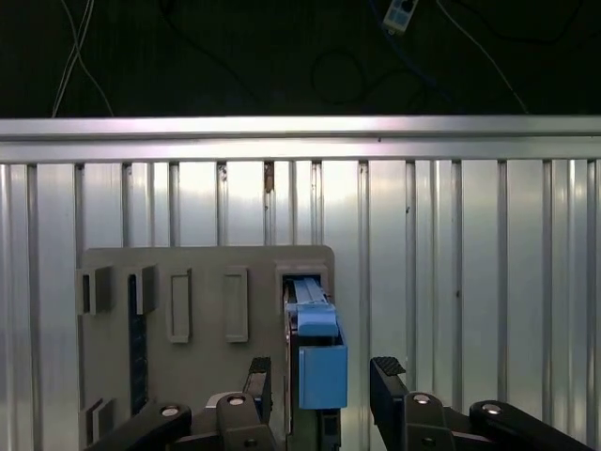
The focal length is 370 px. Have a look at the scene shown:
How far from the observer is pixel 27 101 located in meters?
1.140

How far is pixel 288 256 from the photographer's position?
30.9 centimetres

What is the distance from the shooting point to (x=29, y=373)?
1.028 ft

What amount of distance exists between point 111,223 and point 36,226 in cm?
6.5

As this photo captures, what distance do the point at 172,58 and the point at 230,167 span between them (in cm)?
101.3

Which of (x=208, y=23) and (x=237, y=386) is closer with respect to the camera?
(x=237, y=386)

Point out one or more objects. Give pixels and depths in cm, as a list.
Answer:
- disk (320,349): 15.6 cm

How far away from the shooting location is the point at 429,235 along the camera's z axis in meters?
0.319

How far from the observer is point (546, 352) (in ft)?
1.054

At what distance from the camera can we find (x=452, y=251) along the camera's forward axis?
320mm

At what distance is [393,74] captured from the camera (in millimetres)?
1150

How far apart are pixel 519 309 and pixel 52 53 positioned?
1.402 m

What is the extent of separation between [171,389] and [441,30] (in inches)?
49.48

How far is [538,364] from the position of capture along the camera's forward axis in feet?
1.047

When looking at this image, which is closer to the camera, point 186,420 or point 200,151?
point 186,420

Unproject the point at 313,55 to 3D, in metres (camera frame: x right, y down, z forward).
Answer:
(0.046, -0.535, 1.144)

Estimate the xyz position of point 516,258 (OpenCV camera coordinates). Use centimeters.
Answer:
(18.8, 2.5, 32.0)

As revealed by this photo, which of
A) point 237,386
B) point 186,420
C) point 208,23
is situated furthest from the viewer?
point 208,23
